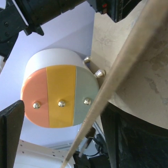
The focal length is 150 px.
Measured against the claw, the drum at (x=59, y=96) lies left.
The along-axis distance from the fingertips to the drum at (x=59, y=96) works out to 173 mm.
